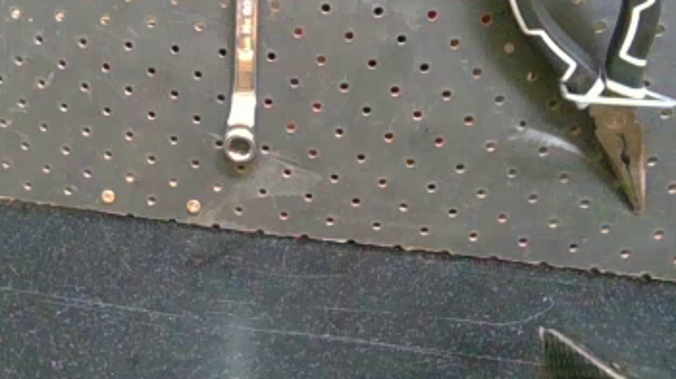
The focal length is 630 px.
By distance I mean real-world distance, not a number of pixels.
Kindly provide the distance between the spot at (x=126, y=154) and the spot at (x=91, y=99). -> Measured point to point, the spot at (x=126, y=154) and the spot at (x=91, y=99) are 3.8 cm apart.
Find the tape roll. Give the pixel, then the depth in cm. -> There isn't a tape roll in this view.
